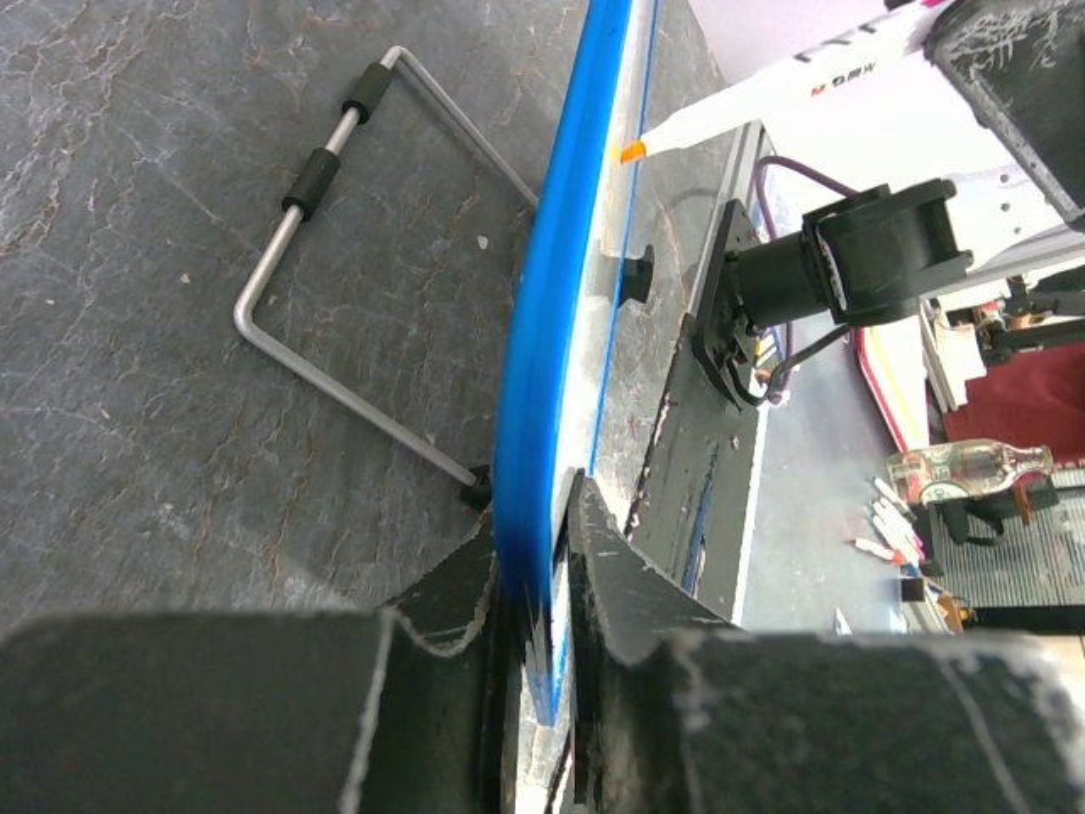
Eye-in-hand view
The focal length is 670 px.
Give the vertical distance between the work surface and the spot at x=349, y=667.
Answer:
6.1 in
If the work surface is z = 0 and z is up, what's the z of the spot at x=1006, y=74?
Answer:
7.5 in
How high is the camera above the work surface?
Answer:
7.1 in
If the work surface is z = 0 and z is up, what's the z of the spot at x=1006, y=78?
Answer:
7.5 in
